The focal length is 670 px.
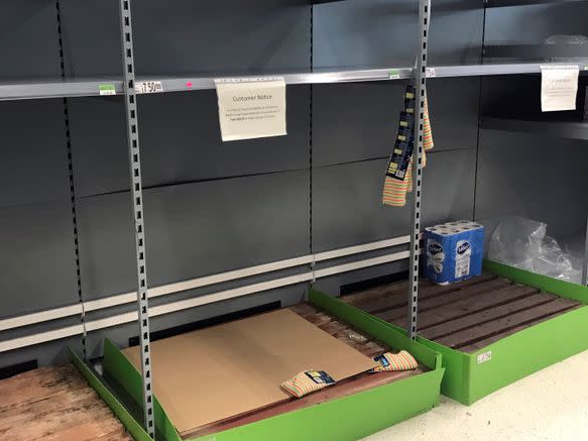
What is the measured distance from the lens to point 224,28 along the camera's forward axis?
238 cm

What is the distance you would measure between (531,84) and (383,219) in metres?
1.03

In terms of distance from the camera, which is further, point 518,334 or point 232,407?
point 518,334

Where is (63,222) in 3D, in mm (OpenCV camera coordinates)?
(-768, 7, 2205)

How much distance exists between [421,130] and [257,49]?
0.68m

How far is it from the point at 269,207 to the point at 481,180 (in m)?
1.19

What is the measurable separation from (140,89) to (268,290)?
1.25 m

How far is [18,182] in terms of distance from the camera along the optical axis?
6.86 ft

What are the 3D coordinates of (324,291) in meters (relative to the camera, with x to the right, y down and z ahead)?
(0.13, 0.30, 2.88)

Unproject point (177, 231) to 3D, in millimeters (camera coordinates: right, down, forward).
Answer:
(-426, 40, 2435)

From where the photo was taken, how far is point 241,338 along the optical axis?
8.08 feet

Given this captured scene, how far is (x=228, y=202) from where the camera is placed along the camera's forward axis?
8.32ft

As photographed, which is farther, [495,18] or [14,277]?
[495,18]

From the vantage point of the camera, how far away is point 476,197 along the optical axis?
329 centimetres

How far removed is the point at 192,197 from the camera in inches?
96.3

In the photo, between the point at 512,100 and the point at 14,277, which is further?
the point at 512,100

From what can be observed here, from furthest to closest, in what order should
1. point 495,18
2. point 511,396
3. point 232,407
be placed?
point 495,18
point 511,396
point 232,407

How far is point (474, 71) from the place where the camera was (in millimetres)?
2293

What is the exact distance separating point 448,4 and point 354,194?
91cm

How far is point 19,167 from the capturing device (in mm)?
2081

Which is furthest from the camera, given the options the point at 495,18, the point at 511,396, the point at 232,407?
the point at 495,18

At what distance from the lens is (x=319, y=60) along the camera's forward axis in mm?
2629

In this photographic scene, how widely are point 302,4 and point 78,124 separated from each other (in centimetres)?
96
